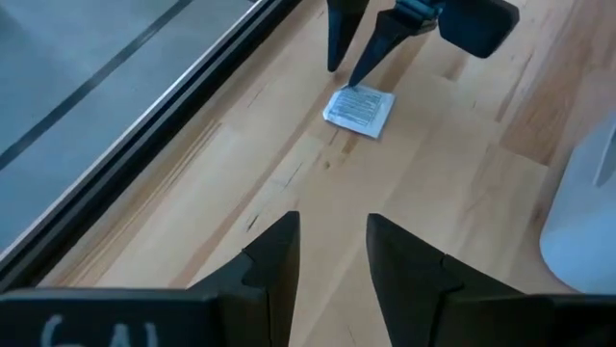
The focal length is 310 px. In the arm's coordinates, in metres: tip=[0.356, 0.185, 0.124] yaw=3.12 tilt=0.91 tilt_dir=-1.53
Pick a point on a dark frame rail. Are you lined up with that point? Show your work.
Dark frame rail: at (144, 125)
Where the gripper would land if lowered vertically: (340, 297)
Offset right in the image ~ -0.158 m
Offset up in the image ~ 0.133 m
Image right, in the arm's axes = (cos(yaw), sin(yaw)) = (cos(3.12), sin(3.12)) = (-1.000, 0.022)
Image up, in the arm's axes = (-sin(yaw), cos(yaw)) = (-0.022, -1.000)
Move = offset right * image right + offset up * image up = -0.158 * (-1.000, 0.022) + 0.133 * (-0.022, -1.000) = (0.155, -0.136) m
Goal = tip + move = (0.356, 0.185) + (0.155, -0.136) = (0.511, 0.049) m
Distance to move = sqrt(0.155**2 + (-0.136)**2) = 0.206 m
Lined up (within 0.02 m)? 0.206 >= 0.02, so no
